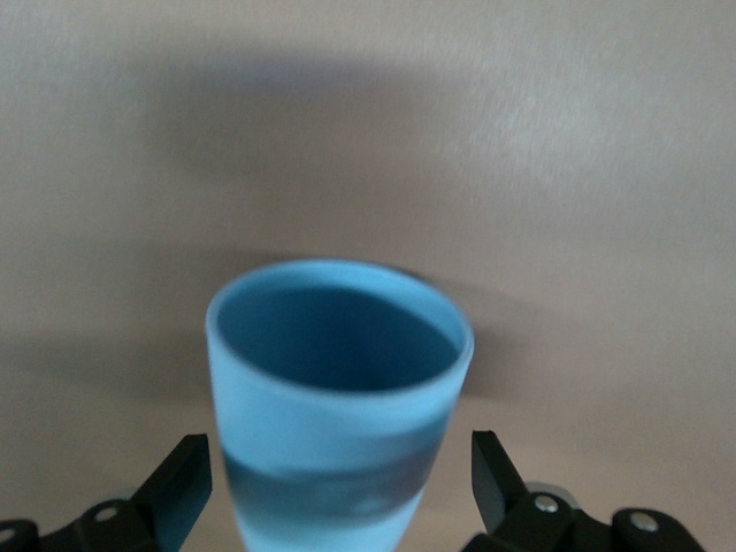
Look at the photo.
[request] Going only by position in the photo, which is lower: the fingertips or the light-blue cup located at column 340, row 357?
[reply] The fingertips.
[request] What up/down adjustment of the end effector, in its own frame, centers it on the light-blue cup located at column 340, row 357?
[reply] 1.1 inches up.
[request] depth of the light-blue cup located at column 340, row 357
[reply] 6.9 inches.
